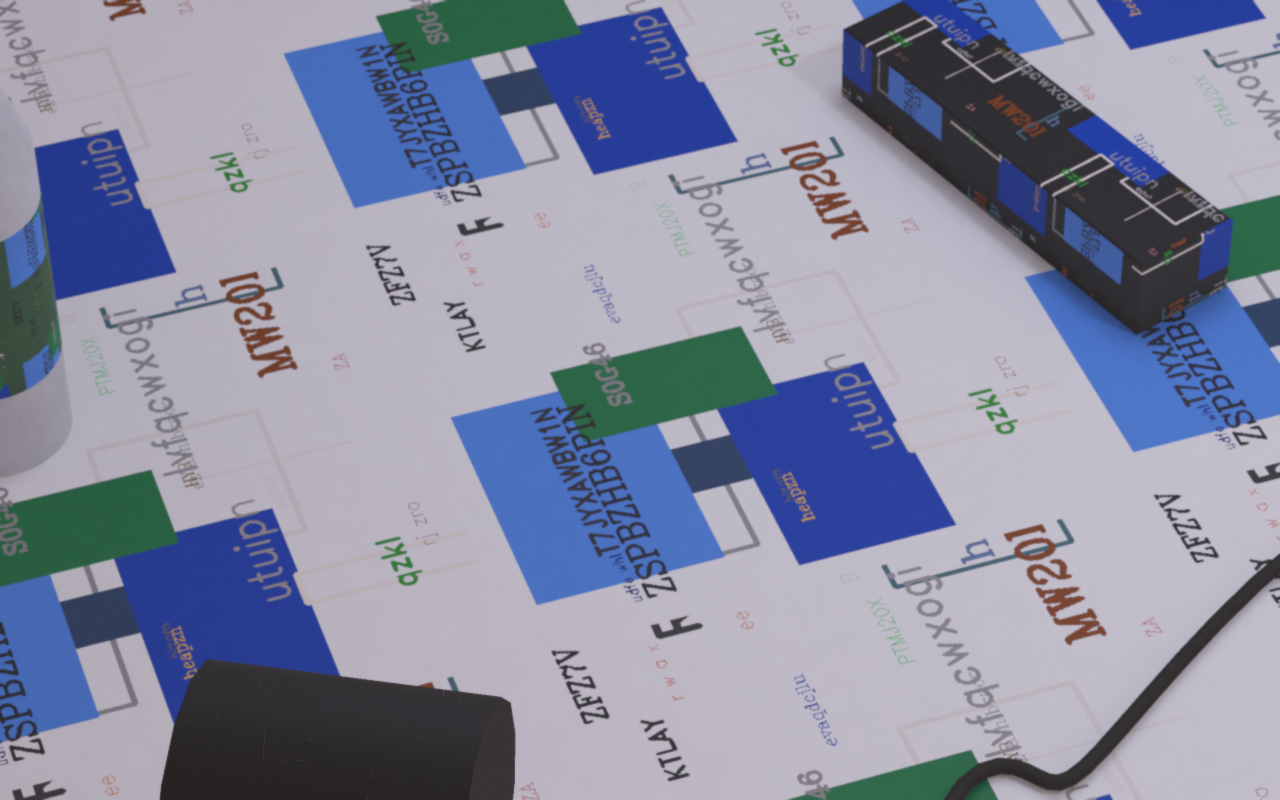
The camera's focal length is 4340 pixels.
What depth would a depth sensor at the camera report for the spot at pixel (x=941, y=626)? Round it.
Answer:
The spot at pixel (x=941, y=626) sits about 1.6 m away.
As seen in the photo, which lies farther from the camera: the spot at pixel (x=876, y=38) or the spot at pixel (x=1128, y=766)?
Answer:
The spot at pixel (x=876, y=38) is farther.
How far off is the spot at pixel (x=5, y=157) from the box at (x=1037, y=161)? Round it.
Answer:
It's about 0.4 m.
